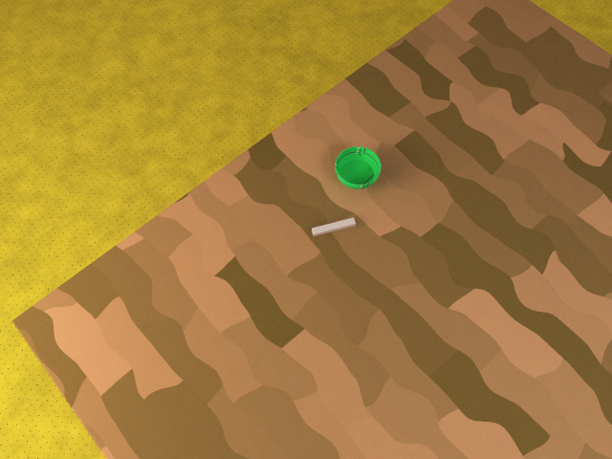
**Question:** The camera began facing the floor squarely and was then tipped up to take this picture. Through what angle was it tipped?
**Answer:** Approximately 26 deg.

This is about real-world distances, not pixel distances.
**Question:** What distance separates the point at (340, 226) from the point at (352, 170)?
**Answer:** Approximately 9.7 centimeters.

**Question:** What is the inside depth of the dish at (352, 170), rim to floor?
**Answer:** Approximately 2.4 centimeters.

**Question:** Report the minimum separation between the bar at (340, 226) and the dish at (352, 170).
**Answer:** Approximately 4.4 centimeters.

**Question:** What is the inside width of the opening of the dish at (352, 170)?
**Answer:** Approximately 6.6 centimeters.

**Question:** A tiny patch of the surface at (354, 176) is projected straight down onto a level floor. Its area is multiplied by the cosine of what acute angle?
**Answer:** Approximately 0 deg.

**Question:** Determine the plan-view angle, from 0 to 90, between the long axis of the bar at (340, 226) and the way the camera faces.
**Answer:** Approximately 76 deg.

